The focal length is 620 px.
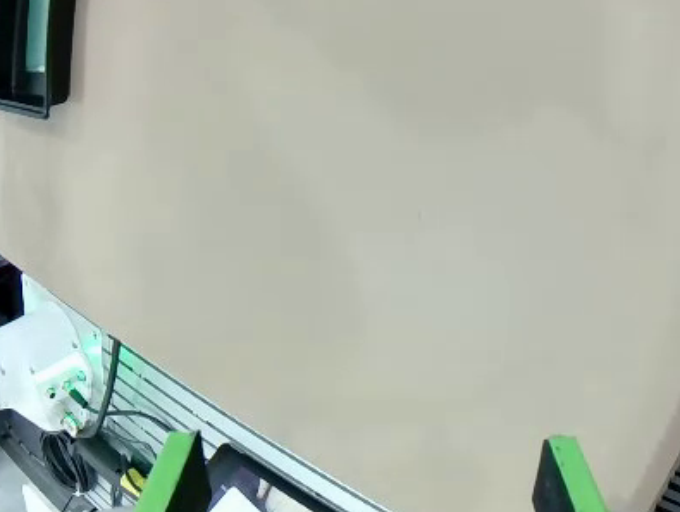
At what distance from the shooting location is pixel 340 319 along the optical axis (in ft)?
1.25

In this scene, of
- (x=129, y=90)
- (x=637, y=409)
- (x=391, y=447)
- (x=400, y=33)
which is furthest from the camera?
(x=129, y=90)

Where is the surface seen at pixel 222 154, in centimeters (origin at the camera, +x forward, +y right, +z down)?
(40.9, -7.9, -6.9)

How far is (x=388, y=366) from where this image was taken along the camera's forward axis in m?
0.37

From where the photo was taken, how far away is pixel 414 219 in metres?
0.34

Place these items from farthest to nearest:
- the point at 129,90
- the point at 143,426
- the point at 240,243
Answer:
the point at 143,426, the point at 129,90, the point at 240,243

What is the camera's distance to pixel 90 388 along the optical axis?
2.774ft

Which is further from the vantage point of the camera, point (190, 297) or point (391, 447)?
point (190, 297)

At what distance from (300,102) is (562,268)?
18.0cm

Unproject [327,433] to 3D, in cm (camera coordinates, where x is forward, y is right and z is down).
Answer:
(41.2, -0.9, 12.2)

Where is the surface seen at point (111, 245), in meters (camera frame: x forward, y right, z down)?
(0.517, -0.201, -0.010)

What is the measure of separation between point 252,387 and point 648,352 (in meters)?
0.28

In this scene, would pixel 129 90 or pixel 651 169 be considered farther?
pixel 129 90

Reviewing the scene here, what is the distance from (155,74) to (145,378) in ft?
1.57

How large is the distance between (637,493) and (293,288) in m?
0.24

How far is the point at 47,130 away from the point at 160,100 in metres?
0.19

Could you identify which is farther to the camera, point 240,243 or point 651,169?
point 240,243

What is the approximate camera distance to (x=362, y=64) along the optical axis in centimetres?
33.1

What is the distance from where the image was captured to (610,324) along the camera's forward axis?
0.924 ft

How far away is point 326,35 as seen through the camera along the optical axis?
0.34 metres

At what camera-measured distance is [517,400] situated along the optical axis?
321 millimetres

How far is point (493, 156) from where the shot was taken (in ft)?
0.98

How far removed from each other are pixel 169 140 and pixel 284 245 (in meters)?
0.13
